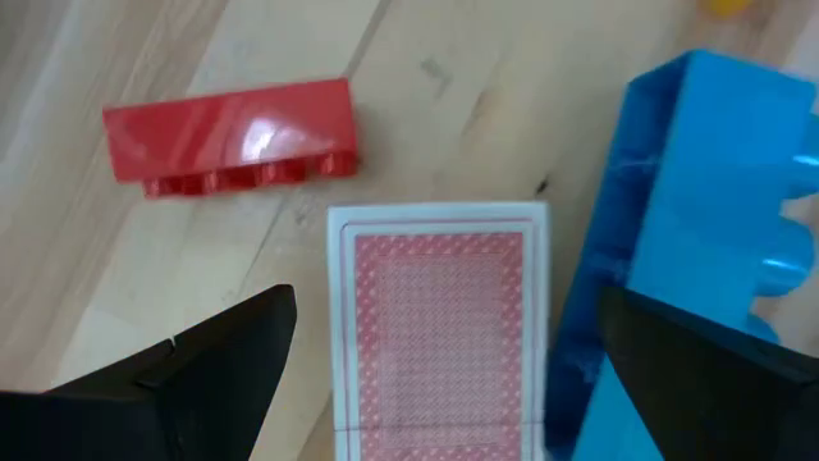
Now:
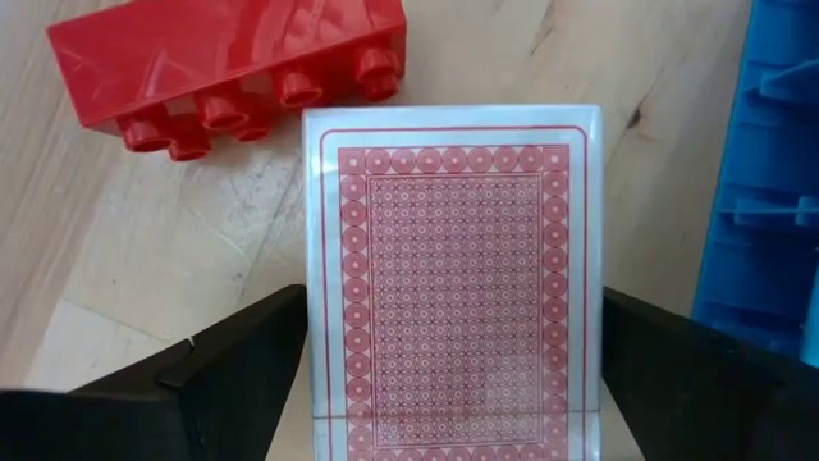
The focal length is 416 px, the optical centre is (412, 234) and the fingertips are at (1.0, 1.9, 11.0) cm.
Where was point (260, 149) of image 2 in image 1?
[249, 191]
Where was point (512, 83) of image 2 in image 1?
[449, 156]
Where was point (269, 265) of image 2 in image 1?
[255, 284]
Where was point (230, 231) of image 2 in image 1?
[225, 257]
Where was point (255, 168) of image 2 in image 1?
[246, 207]
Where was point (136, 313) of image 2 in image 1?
[147, 320]
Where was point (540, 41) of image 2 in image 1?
[471, 124]
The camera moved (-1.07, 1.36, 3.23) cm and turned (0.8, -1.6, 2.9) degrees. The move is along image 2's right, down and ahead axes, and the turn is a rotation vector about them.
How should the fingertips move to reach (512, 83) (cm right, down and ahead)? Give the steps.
Match in image 1: (449, 156)
Lens distortion: small
Corrected for the turn = (449, 156) rotated by (-0.8, 1.6, -2.9) degrees = (457, 160)
Disparity in y = 160 - 83 = 77 px
Pixels from centre = 160 - 234 = -74 px
Depth = (focal length * move down - pixels from centre * move ahead) / disparity = (416 * 1.36 - (-74) * 3.23) / 77 = (565.76 - (-239.02)) / 77 = 804.78 / 77 = 10.5 cm
Right of the camera = (x - centre x) * depth / focal length = (512 - 412) * 10.5 / 416 = 2.5 cm
Down from the camera = (y - centre y) * depth / focal length = (83 - 234) * 10.5 / 416 = -3.8 cm
Offset = (right, down, depth) - fingertips = (2.5, -3.8, 10.5) - (1.0, 1.9, 11.0) = (1.5, -5.7, -0.5) cm
Between the fingers? no
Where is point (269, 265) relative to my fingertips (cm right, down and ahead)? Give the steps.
Match in image 1: (255, 284)
Lens distortion: small
Corrected for the turn = (255, 284) rotated by (-0.8, 1.6, -2.9) degrees = (271, 297)
Disparity in y = 297 - 265 = 32 px
Pixels from centre = 297 - 234 = 63 px
Depth = (focal length * move down - pixels from centre * move ahead) / disparity = (416 * 1.36 - 63 * 3.23) / 32 = (565.76 - 203.49) / 32 = 362.27 / 32 = 11.3 cm
Right of the camera = (x - centre x) * depth / focal length = (269 - 412) * 11.3 / 416 = -3.9 cm
Down from the camera = (y - centre y) * depth / focal length = (265 - 234) * 11.3 / 416 = 0.8 cm
Offset = (right, down, depth) - fingertips = (-3.9, 0.8, 11.3) - (1.0, 1.9, 11.0) = (-4.9, -1.1, 0.3) cm
Between the fingers? maybe
